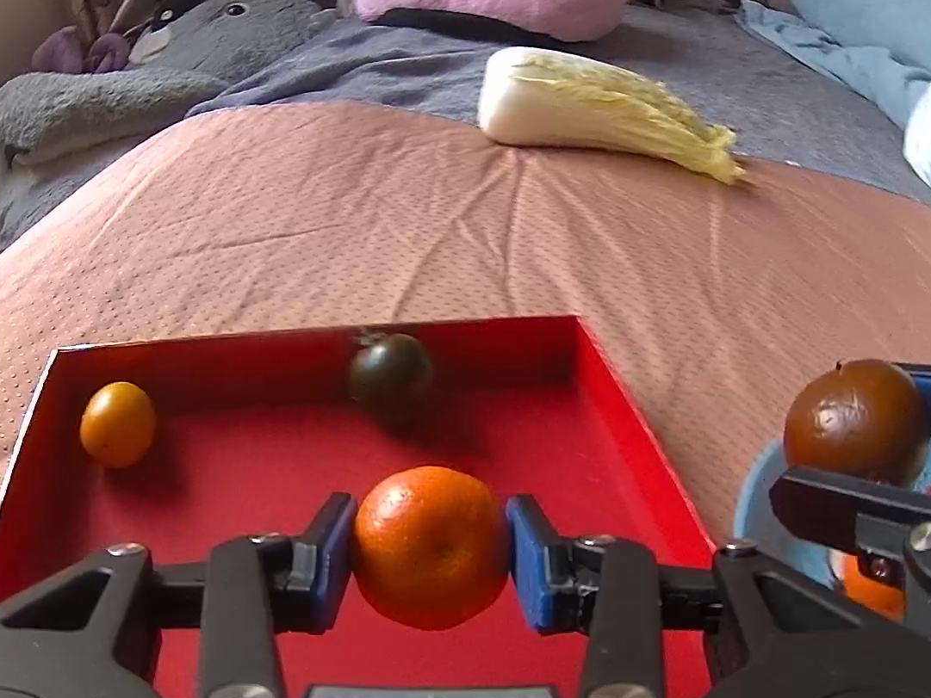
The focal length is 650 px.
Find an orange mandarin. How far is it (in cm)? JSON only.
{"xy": [432, 547], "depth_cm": 13.0}
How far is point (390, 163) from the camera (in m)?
0.46
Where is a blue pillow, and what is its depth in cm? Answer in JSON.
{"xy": [874, 18], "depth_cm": 88.3}
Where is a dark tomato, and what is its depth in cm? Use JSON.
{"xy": [389, 371], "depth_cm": 25.6}
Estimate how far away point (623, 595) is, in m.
0.09
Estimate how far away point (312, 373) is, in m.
0.28
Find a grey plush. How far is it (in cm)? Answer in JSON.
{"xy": [211, 35], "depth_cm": 108.8}
